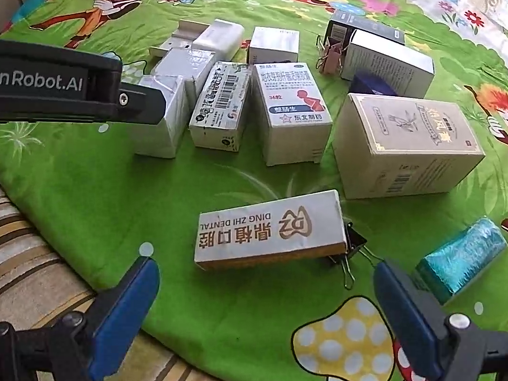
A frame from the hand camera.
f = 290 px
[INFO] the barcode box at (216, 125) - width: 1.4 inches
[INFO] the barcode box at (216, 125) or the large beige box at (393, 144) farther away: the barcode box
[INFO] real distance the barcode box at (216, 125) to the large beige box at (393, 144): 4.4 inches
